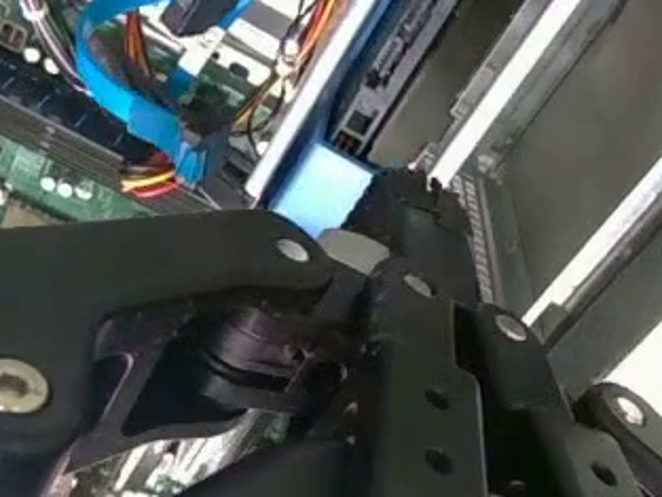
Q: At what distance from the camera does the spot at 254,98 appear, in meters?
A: Roughly 0.303 meters.
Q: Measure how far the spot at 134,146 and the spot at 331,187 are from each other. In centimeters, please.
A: Roughly 16.1 centimeters.
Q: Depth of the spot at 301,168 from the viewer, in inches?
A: Roughly 8.4 inches.
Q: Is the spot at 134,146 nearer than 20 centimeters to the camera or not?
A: No.
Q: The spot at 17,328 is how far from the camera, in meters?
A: Roughly 0.076 meters.
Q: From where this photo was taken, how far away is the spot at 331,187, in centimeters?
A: Roughly 21.4 centimeters.
